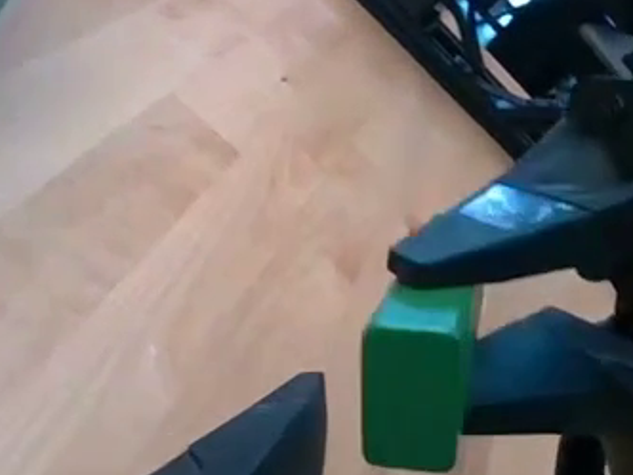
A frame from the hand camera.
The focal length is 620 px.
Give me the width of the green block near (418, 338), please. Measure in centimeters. 1.6 cm
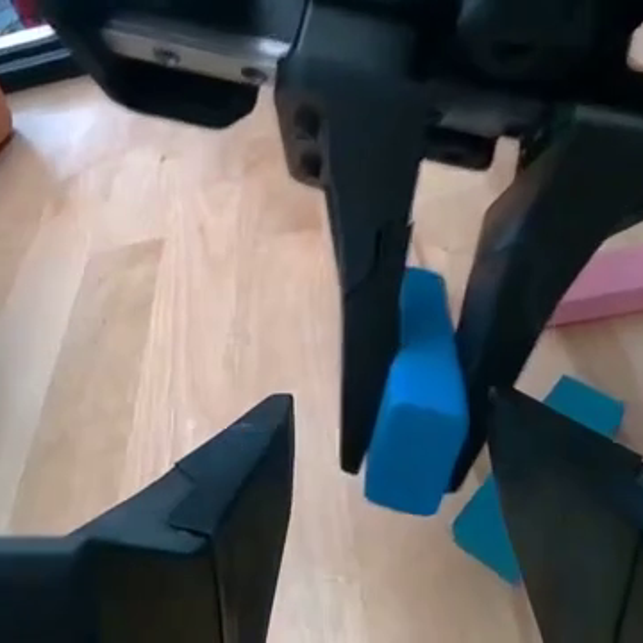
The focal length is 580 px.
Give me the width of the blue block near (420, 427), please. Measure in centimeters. 1.5 cm
